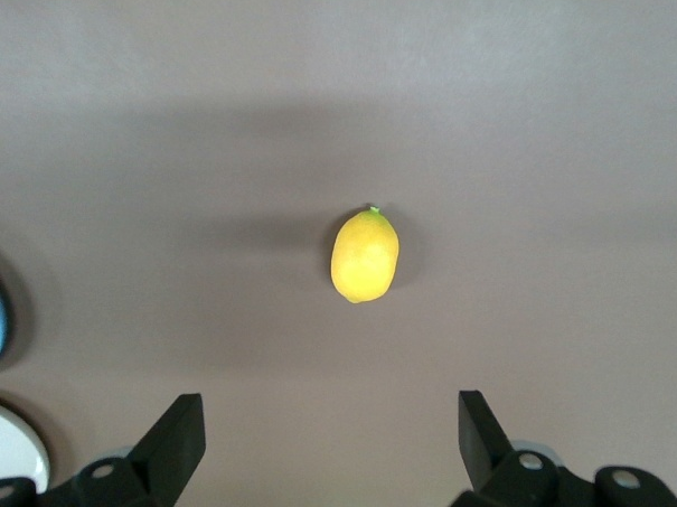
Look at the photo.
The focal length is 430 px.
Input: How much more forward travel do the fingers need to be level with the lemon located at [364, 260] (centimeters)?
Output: The lemon located at [364, 260] is 22.1cm ahead.
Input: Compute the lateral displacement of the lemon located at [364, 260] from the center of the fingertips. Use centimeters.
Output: Maybe 1.6cm right.
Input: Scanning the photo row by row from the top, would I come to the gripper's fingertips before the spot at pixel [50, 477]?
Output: Yes.
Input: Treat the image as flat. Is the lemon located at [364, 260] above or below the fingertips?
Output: In the image, the lemon located at [364, 260] is above the fingertips.
